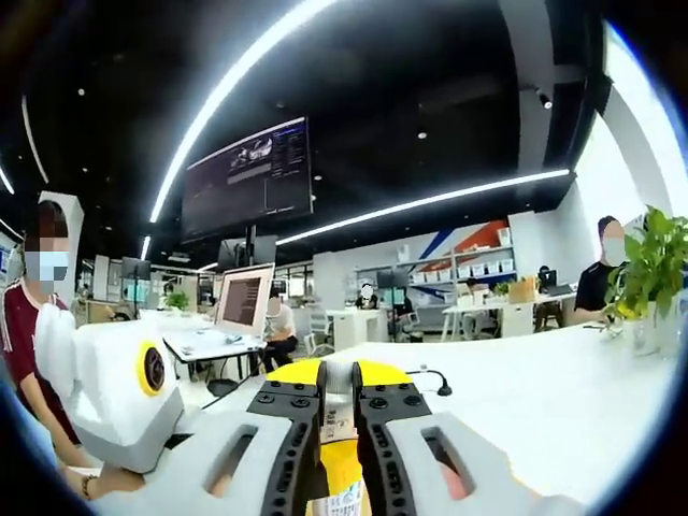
Calculate the distance from the hanging screen at (x=247, y=173) to the spot at pixel (x=475, y=96).
2.50 m
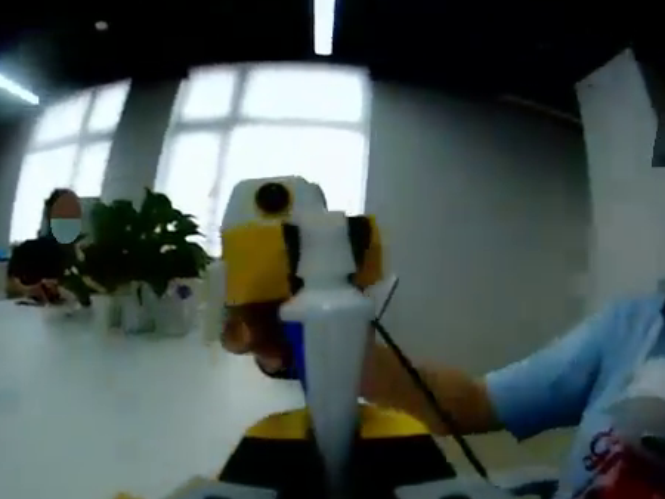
Calculate the distance from the light-blue sleeve at (x=548, y=378) to the toothpaste tube at (x=330, y=346).
0.33 m
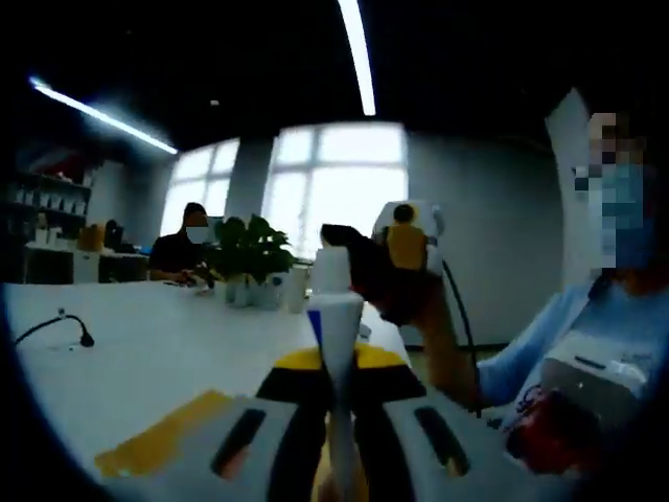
Calculate the distance from the potted plant at (x=246, y=256) to the spot at pixel (x=348, y=415).
0.81 m
